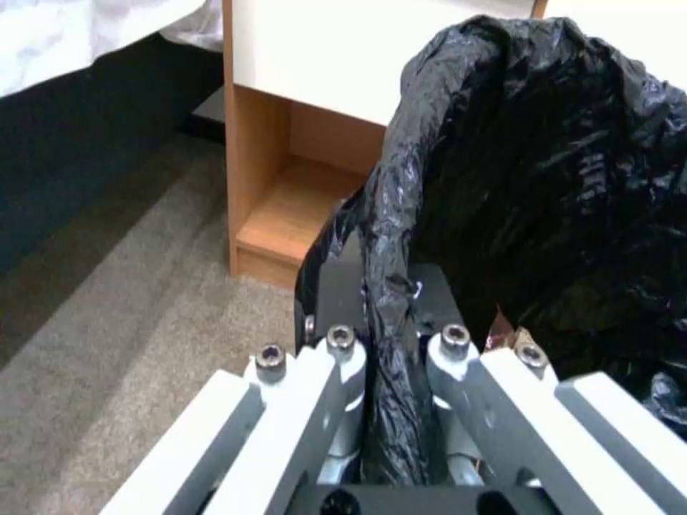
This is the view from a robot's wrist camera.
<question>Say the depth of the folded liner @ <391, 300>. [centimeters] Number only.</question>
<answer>10.0</answer>
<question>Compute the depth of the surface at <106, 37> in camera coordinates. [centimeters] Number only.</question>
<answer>30.5</answer>
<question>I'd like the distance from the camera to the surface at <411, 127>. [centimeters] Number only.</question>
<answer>11.6</answer>
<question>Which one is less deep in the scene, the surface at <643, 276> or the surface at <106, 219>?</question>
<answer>surface at <643, 276></answer>
